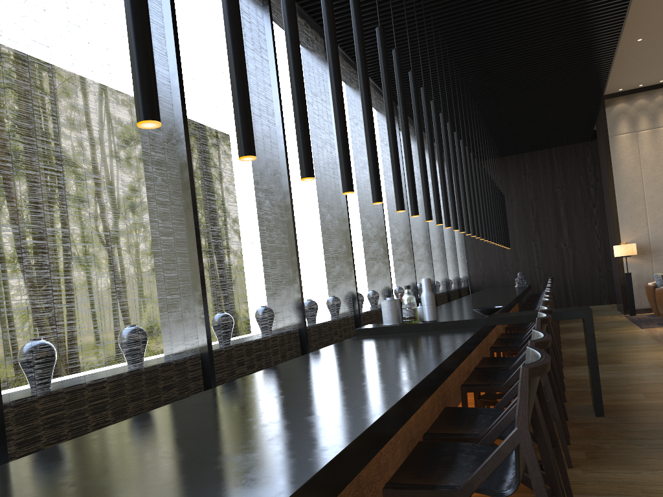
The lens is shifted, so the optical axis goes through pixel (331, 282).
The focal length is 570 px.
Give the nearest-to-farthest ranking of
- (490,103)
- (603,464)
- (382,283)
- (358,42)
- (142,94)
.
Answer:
(142,94) → (603,464) → (358,42) → (382,283) → (490,103)

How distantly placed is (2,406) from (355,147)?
5.61 meters

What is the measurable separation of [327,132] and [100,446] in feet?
16.5

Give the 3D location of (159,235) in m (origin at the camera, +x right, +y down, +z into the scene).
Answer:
(-1.02, -0.28, 3.39)

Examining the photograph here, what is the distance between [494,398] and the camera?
150 inches

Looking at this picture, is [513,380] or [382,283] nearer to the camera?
[513,380]

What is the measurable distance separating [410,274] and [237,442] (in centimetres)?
778

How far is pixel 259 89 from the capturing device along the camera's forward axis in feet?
16.8

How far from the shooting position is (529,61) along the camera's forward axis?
7.94 metres

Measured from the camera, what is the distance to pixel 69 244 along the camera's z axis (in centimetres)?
275

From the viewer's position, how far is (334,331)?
5.85 metres

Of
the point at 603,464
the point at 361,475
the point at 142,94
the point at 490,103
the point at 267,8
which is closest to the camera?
the point at 142,94

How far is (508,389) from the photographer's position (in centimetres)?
318

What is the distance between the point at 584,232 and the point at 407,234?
22.0 ft

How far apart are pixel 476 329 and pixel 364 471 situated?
1.91 meters

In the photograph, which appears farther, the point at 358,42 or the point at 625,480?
the point at 358,42

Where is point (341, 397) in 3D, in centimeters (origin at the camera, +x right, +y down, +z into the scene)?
(4, 43, 213)

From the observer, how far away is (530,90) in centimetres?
931

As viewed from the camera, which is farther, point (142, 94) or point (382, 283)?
point (382, 283)

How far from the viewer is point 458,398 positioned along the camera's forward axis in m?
4.91

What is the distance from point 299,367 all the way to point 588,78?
8.08m

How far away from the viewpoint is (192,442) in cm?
170

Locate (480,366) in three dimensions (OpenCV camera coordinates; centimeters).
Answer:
(100, 57, 385)
